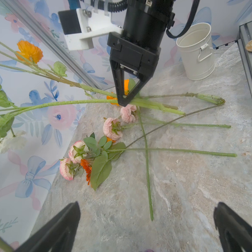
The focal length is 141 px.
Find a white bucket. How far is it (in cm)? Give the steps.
Pixel: (196, 52)
Edges: (180, 53), (213, 49)
Apparent size = √((213 − 180)² + (53 − 49)²) = 33 px
True size ≈ 8.8 cm
Depth = focal length × true size / apparent size = 141 × 8.8 / 33 = 37.6 cm
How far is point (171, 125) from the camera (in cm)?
42.3
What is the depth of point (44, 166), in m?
0.589
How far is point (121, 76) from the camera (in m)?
0.235
